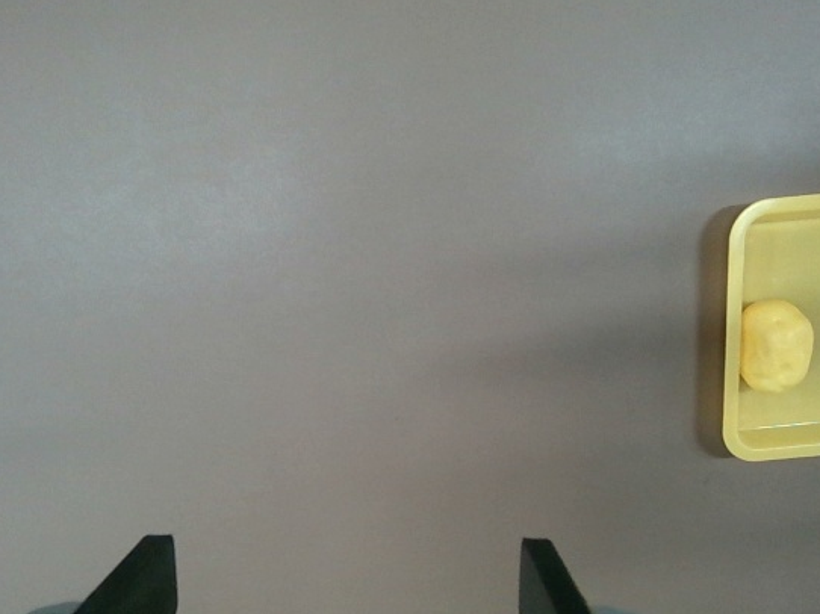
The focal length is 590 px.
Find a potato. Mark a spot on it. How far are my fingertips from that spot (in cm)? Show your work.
Where the fingertips would meet: at (349, 575), depth ≈ 16.4 cm
Potato: at (775, 344), depth ≈ 55.4 cm
Forward = object depth - fingertip depth = 55.4 - 16.4 = 39.0 cm
Right of the fingertips ≈ 38.2 cm
Down from the fingertips ≈ -7.2 cm
Total distance = √(forward² + right² + down²) = √(39.0² + 38.2² + (-7.2)²) = 55.1 cm
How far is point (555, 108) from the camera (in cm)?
54.2
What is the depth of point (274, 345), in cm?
58.5
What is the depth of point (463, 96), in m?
0.541
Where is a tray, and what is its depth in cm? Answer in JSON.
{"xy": [734, 310], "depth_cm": 56.7}
